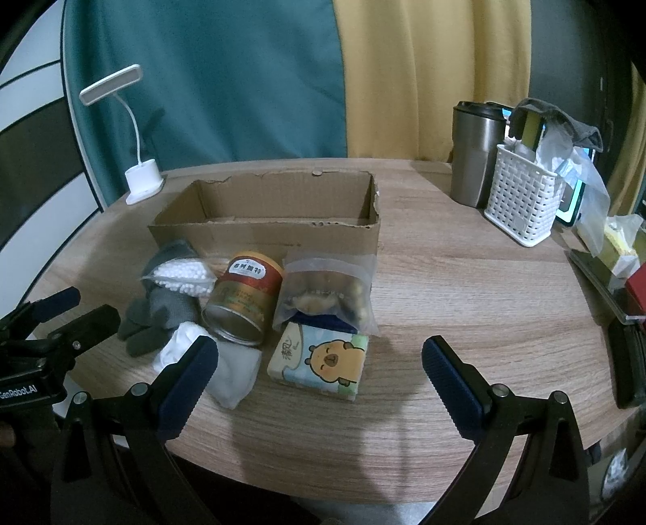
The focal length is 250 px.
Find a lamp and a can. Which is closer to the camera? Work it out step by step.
Lamp: at (144, 179), depth ≈ 47.1 cm
Can: at (238, 310), depth ≈ 16.7 cm
Comparison: 16.7 < 47.1
Answer: can
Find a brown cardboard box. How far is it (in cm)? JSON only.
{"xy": [328, 212], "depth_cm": 32.6}
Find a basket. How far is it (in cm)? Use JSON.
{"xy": [525, 194], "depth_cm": 22.7}
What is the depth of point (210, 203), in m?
0.34
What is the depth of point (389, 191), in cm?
39.4
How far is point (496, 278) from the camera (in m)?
0.23
